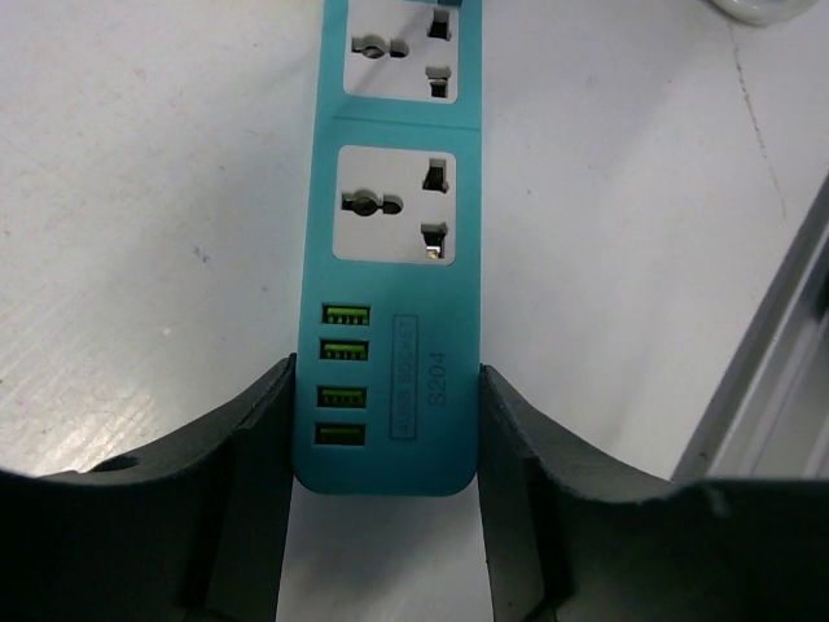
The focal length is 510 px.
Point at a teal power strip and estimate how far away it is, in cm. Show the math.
Location: (390, 318)
Edge pixels: (306, 244), (480, 248)
Size in the image = √((480 - 306)² + (248 - 244)²) = 174 px
Physical size ≈ 4.8 cm
Distance from the camera = focal length × physical size / size in the image = 510 × 4.8 / 174 = 14.1 cm
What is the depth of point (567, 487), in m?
0.064
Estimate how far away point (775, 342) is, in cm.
21.5
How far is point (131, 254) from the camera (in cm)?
15.1
